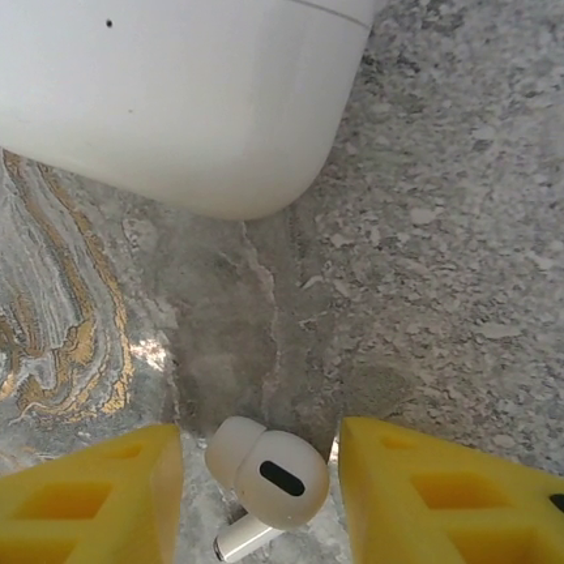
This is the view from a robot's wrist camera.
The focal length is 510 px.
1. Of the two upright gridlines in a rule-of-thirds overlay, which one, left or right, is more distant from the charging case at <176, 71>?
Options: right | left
right
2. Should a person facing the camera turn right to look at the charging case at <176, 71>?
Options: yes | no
yes
